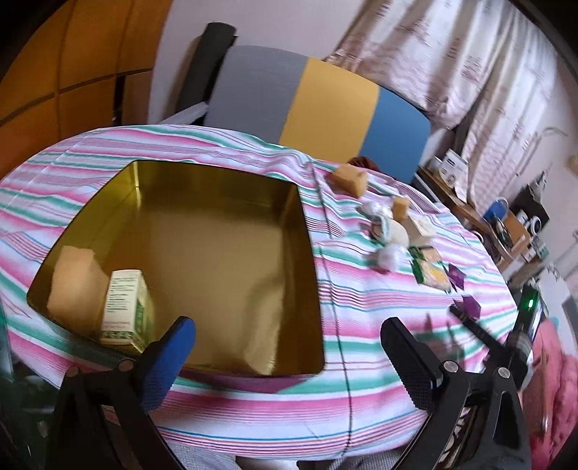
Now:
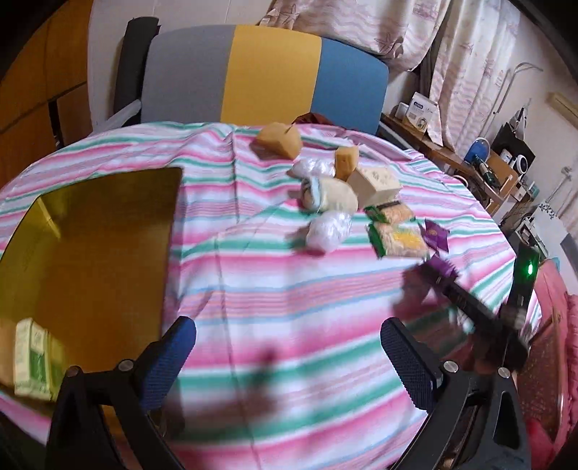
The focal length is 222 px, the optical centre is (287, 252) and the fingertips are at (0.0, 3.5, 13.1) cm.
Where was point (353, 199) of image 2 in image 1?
[406, 239]
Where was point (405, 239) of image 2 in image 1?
[437, 274]
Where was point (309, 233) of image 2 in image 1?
[380, 257]
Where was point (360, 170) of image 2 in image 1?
[411, 218]
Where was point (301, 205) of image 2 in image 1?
[371, 236]
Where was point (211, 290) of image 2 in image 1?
[322, 282]
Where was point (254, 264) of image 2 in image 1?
[346, 271]
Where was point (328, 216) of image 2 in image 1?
[393, 247]
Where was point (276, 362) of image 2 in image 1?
[361, 338]
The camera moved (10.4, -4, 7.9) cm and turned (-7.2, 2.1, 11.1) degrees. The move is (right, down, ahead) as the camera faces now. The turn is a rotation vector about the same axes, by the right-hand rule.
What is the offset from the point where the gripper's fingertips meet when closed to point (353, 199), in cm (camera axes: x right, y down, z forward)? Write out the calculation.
Match in image 1: (406, 239)
Lens distortion: too large to triangulate
Estimated depth: about 28.7 cm
Right of the camera: about 9.0 cm
Down from the camera: about -7.2 cm
From the fingertips = (right, down, depth) - fingertips = (9.0, -7.2, 28.7) - (0.0, 3.5, 13.1) = (9.0, -10.7, 15.6) cm
Would the fingertips close on that exact spot? no
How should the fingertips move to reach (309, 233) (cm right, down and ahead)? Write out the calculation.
Match in image 1: (380, 257)
Lens distortion: too large to triangulate
Estimated depth: about 24.2 cm
Right of the camera = (x - centre x) * depth / focal length = (309 - 287) * 24.2 / 222 = 2.4 cm
Down from the camera = (y - centre y) * depth / focal length = (233 - 252) * 24.2 / 222 = -2.1 cm
From the fingertips = (right, down, depth) - fingertips = (2.4, -2.1, 24.2) - (0.0, 3.5, 13.1) = (2.4, -5.6, 11.1) cm
Would the fingertips close on that exact spot? no
